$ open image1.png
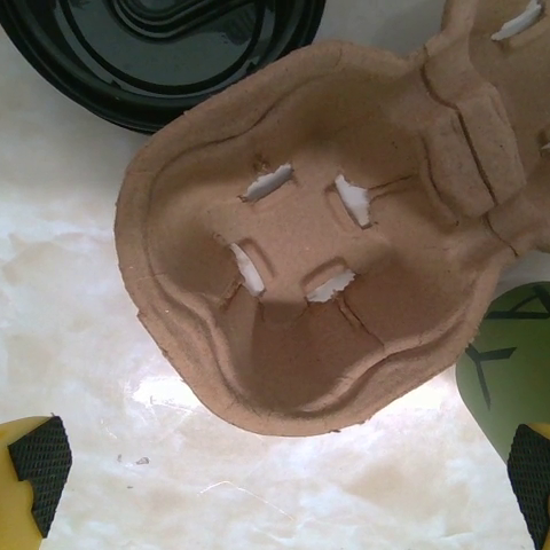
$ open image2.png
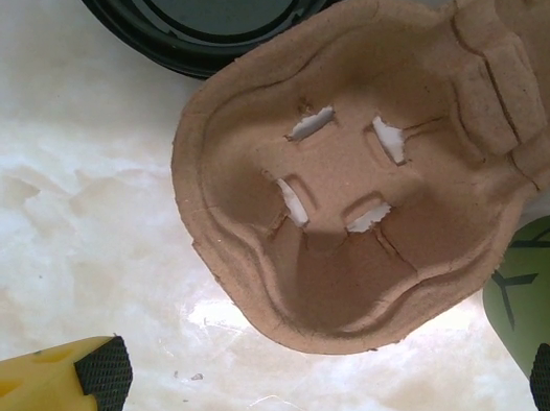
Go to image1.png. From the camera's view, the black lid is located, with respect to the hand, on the left.
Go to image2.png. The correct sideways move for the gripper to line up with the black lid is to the left.
